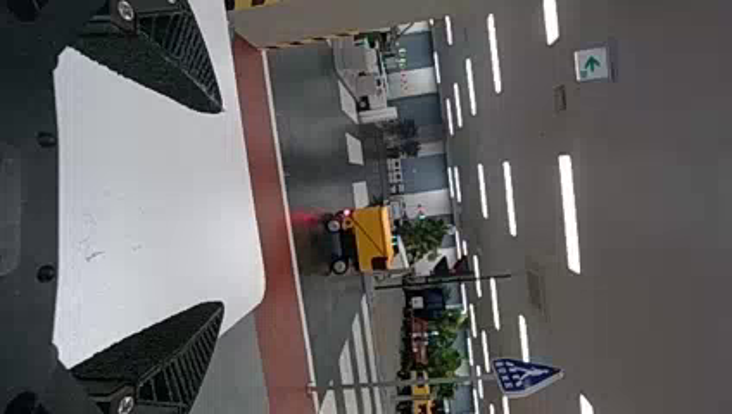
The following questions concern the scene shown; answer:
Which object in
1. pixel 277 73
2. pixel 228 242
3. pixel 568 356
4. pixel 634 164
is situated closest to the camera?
pixel 228 242

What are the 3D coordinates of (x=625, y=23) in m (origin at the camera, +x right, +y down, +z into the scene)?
(1.804, -1.295, 2.635)

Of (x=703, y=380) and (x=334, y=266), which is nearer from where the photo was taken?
(x=703, y=380)

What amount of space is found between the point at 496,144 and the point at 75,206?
744.3 cm

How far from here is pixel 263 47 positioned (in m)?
2.92

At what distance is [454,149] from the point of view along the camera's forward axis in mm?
10274

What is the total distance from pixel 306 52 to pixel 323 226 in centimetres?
223.0

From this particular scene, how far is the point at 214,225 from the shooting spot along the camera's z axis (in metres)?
0.49

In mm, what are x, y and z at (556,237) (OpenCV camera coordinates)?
(2243, 386, 4523)

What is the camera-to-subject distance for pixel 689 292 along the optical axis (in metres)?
2.31

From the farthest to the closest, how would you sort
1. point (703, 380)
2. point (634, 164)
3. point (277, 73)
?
point (277, 73) → point (634, 164) → point (703, 380)

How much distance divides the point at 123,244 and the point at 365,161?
353.39 inches

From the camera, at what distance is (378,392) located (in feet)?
20.90

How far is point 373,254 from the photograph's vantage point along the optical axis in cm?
440.5

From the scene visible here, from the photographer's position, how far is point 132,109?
0.37 metres

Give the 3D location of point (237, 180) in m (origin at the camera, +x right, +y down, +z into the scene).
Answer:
(-0.203, -0.038, 0.565)

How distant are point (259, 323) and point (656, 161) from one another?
2.90m

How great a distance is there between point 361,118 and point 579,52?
22.464ft

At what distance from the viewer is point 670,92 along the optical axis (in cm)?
227.5

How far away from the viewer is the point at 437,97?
35.355 feet

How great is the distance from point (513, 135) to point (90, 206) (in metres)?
6.23

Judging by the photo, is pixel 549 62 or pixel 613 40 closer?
pixel 613 40

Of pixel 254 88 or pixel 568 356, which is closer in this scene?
pixel 254 88
